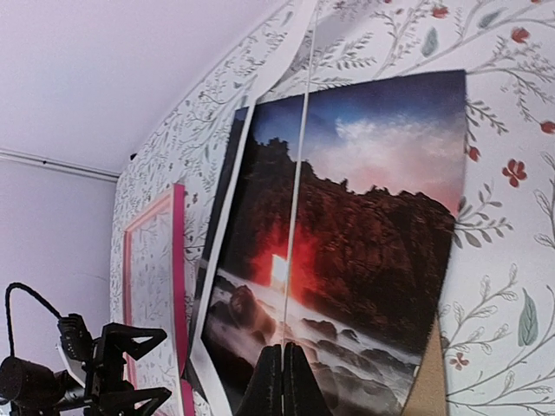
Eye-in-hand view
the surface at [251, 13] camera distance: 38.7 centimeters
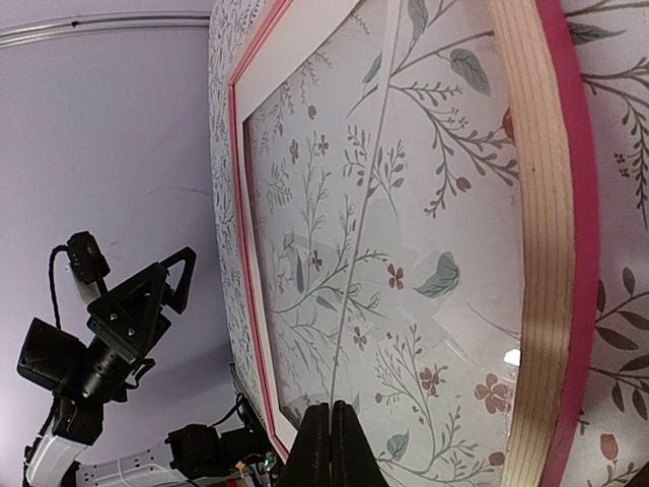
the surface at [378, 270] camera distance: 16.7 centimeters
